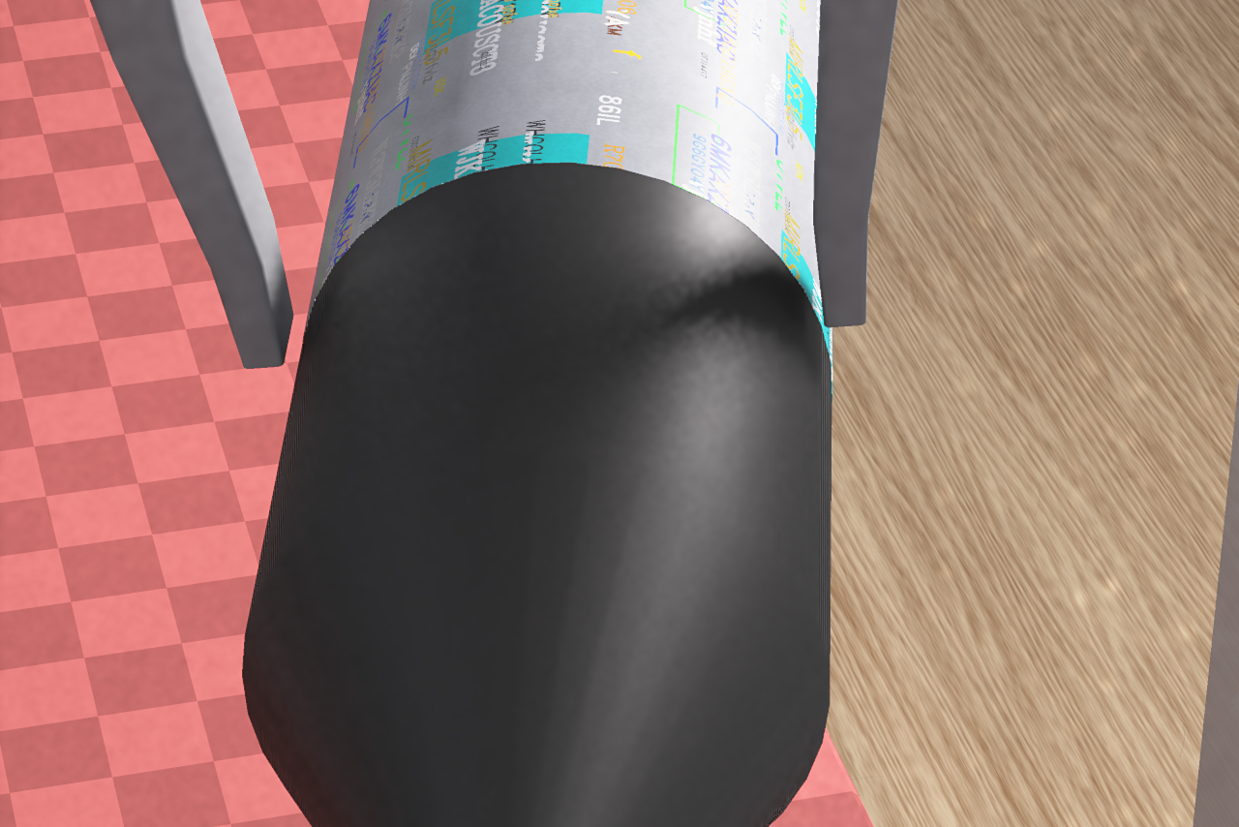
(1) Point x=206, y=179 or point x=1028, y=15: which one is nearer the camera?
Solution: Point x=206, y=179
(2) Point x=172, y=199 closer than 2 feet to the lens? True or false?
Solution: False
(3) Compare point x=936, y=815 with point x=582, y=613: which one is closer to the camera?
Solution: Point x=582, y=613
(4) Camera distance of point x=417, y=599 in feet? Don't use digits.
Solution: Two feet
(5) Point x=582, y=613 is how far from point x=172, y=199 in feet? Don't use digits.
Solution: Two feet
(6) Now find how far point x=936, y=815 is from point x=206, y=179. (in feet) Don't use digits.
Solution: Five feet
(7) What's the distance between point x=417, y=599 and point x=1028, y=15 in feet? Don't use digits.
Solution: Eight feet
